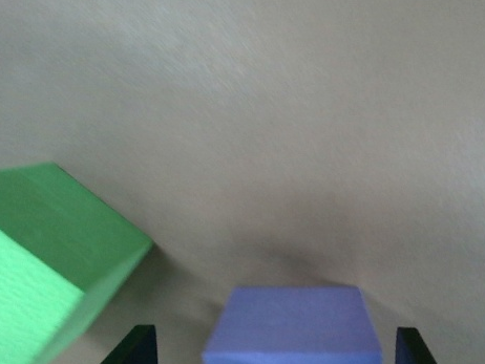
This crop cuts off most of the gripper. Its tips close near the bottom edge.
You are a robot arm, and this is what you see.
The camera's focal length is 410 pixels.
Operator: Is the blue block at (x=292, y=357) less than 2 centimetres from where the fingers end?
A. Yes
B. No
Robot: B
